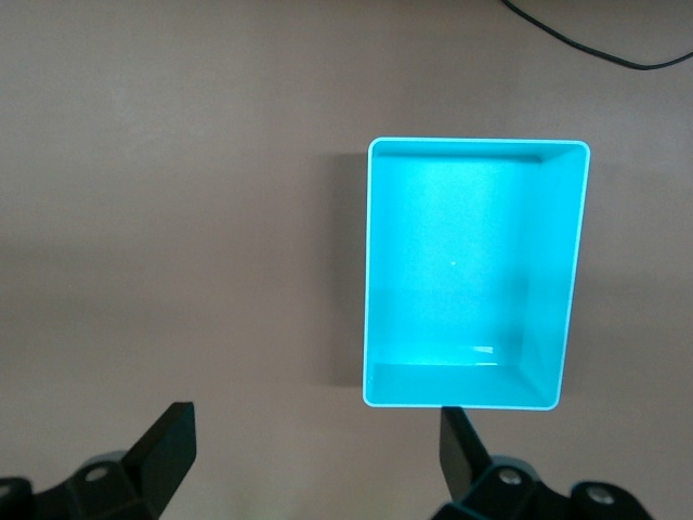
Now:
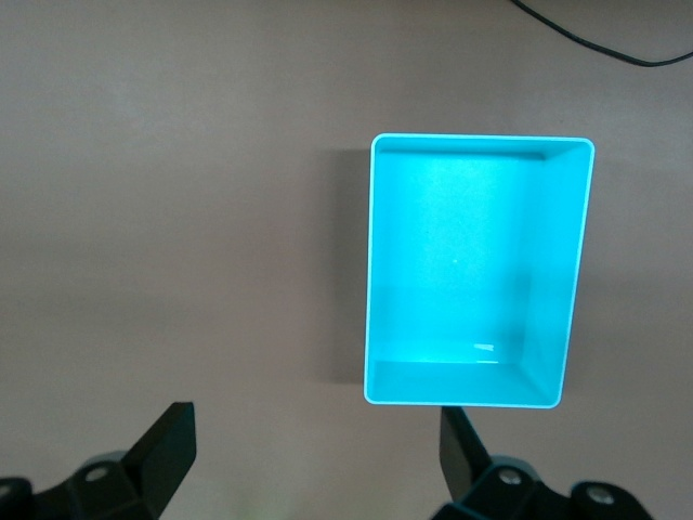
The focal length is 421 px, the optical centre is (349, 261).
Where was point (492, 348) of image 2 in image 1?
[491, 350]
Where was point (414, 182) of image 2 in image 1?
[411, 185]
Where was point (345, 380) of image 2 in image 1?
[344, 383]
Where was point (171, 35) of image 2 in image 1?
[169, 41]
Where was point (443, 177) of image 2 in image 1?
[440, 180]
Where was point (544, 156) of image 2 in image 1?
[540, 159]
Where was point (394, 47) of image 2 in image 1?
[391, 51]
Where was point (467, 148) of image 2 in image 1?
[463, 152]
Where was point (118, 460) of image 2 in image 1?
on the gripper
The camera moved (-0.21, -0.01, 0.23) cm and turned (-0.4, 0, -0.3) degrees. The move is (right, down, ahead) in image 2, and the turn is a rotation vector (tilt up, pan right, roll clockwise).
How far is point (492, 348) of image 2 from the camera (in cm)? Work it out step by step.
Same point in image 1: (491, 350)
Lens distortion: small
Without the rotation = (491, 350) rotated by (0.4, 0, 0.3) degrees = (490, 348)
Disparity in x = 490 - 492 = -2 px, too small to triangulate
Depth ≈ 60.0 cm
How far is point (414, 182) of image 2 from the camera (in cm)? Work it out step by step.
Same point in image 1: (411, 185)
Lens distortion: small
Without the rotation = (411, 185) rotated by (0.4, 0, 0.3) degrees = (411, 182)
Disparity in x = 411 - 414 = -3 px, too small to triangulate
Depth ≈ 55.6 cm
